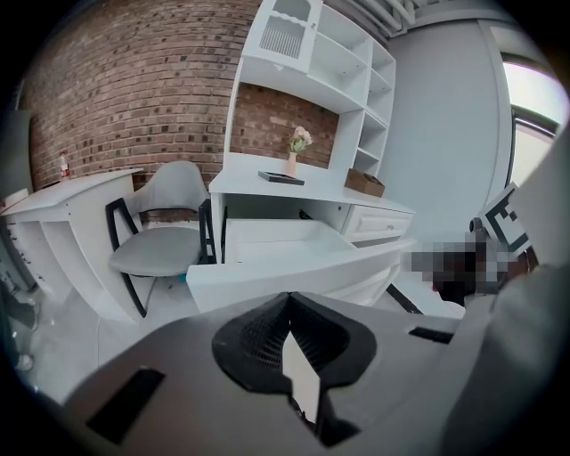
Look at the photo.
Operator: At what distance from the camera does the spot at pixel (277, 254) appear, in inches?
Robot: 15.7 in
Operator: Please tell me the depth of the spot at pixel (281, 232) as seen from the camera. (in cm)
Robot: 45.5 cm
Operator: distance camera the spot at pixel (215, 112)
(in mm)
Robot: 598 mm
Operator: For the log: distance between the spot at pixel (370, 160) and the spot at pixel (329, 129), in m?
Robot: 0.400 m
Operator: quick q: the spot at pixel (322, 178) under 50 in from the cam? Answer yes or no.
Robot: Yes
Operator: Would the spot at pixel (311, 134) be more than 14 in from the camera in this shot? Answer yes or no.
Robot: Yes
